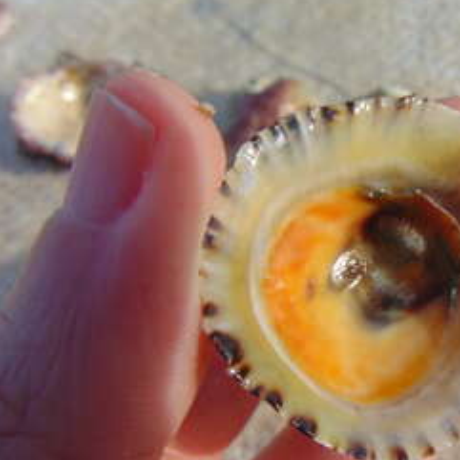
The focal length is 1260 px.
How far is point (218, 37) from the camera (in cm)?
28.7
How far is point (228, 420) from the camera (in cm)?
19.7
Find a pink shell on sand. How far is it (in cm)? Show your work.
Position in the image: (58, 107)
Edge pixels: (25, 151), (90, 62)
Size in the image = √((90 - 25)² + (151 - 62)²) = 110 px
True size ≈ 2.3 cm
Depth = focal length × true size / size in the image = 1260 × 2.3 / 110 = 26.3 cm
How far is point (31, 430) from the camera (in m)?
0.14
